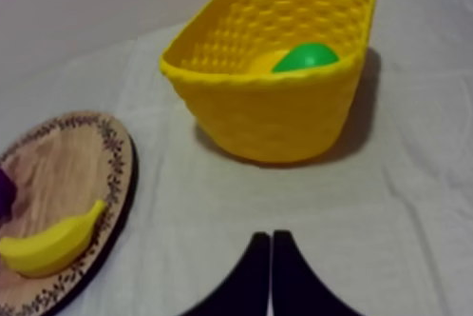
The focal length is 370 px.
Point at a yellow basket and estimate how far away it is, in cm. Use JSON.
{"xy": [269, 112], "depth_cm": 28.2}
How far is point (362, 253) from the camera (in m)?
0.270
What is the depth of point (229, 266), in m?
0.278
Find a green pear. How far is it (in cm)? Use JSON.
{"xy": [305, 56], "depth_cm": 35.8}
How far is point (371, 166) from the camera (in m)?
0.324
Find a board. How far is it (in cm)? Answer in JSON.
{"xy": [60, 169], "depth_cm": 37.8}
